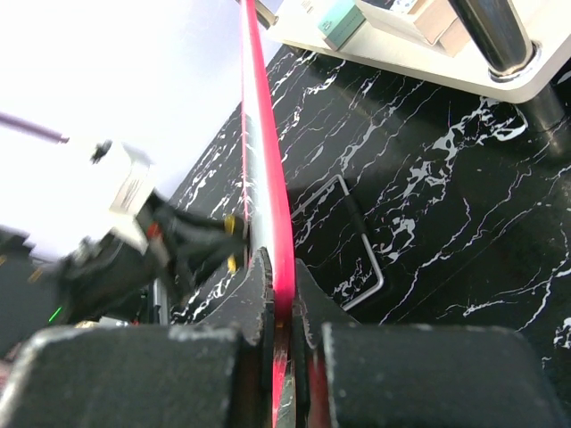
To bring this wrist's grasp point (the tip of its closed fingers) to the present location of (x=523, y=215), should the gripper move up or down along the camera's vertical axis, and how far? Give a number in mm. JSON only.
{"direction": "up", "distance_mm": 21}

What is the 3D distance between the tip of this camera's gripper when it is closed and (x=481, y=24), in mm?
174

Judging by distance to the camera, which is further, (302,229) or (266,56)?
(266,56)

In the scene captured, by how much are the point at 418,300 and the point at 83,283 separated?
0.876ft

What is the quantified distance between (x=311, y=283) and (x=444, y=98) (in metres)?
0.30

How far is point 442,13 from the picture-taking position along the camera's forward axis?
23.4cm

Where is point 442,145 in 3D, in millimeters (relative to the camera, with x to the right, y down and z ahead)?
(139, -66, 316)

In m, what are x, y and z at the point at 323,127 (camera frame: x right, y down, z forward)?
(0.046, -0.122, 0.470)

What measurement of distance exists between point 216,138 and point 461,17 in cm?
61.4

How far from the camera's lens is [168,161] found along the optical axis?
82.8 centimetres

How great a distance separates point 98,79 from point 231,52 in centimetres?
27.0

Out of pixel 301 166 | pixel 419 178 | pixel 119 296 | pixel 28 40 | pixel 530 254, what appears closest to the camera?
pixel 530 254

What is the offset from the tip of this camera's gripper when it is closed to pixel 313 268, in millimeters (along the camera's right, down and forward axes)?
(28, 35, 226)

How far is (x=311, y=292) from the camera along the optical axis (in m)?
0.10

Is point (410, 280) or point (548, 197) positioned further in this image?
point (410, 280)

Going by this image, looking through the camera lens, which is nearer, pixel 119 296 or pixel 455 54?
pixel 455 54

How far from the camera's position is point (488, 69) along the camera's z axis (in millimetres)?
227

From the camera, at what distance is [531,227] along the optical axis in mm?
236

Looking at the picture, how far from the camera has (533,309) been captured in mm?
216

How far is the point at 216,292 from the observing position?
1.641 ft

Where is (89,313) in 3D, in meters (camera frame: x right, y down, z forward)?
(-0.165, 0.079, 0.286)

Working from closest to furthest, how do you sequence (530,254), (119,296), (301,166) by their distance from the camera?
1. (530,254)
2. (119,296)
3. (301,166)

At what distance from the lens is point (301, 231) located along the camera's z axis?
416 mm

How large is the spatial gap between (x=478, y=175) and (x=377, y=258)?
109mm

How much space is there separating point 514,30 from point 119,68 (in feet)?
2.29

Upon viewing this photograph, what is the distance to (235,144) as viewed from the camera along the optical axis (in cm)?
66.0

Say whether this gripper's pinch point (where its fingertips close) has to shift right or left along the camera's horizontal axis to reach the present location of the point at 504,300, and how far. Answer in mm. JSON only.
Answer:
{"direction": "right", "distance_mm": 145}
